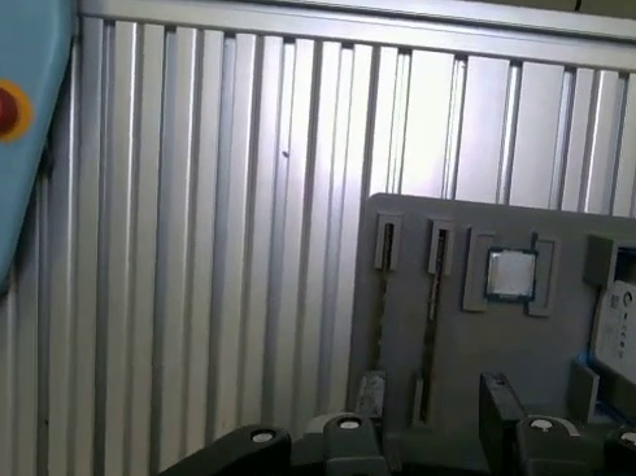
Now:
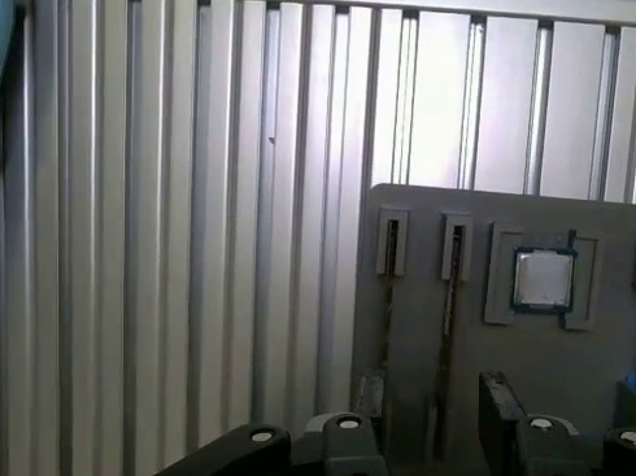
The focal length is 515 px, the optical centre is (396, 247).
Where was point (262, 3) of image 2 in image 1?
[280, 38]
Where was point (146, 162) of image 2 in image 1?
[176, 171]
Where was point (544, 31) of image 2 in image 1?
[514, 69]
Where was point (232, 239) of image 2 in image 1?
[251, 237]
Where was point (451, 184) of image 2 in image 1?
[436, 194]
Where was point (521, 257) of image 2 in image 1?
[493, 255]
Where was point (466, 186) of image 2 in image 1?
[448, 195]
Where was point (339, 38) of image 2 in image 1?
[344, 70]
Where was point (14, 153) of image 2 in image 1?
[60, 161]
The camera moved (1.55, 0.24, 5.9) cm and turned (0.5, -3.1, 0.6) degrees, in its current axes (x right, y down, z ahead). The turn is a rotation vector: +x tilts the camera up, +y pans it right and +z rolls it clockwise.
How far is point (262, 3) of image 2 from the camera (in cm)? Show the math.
Same point in image 1: (280, 38)
Lens distortion: small
With the camera's turn undone = (280, 38) rotated by (-0.5, 3.1, -0.6) degrees = (307, 46)
Shift in x = 307 − 262 = 45 px
Pixels from centre = 307 − 396 = -89 px
Depth = (focal length × move right − pixels from centre × move ahead) ÷ shift = (515 × 1.55 − (-89) × 5.9) ÷ 45 = (798.25 − (-525.1)) ÷ 45 = 1323.35 ÷ 45 = 29.4 cm
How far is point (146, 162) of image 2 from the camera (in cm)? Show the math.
Same point in image 1: (176, 171)
Lens distortion: small
With the camera's turn undone = (176, 171) rotated by (-0.5, 3.1, -0.6) degrees = (208, 179)
Shift in x = 208 − 146 = 62 px
Pixels from centre = 208 − 396 = -188 px
Depth = (focal length × move right − pixels from centre × move ahead) ÷ shift = (515 × 1.55 − (-188) × 5.9) ÷ 62 = (798.25 − (-1109.2)) ÷ 62 = 1907.45 ÷ 62 = 30.8 cm
